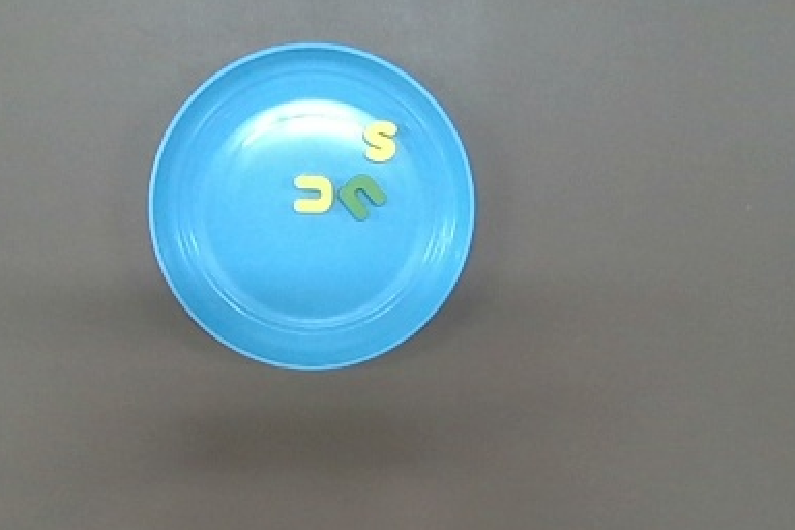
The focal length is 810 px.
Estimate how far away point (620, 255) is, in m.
0.515
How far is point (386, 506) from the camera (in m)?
0.553
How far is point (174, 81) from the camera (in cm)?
49.1
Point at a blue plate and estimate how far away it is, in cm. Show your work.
Location: (263, 278)
Opposite edges: (150, 207), (475, 207)
Apparent span = 475 - 150 = 325 px
Actual span ≈ 19.7 cm
Depth = focal length * actual span / apparent span = 810 * 19.7 / 325 = 49.1 cm
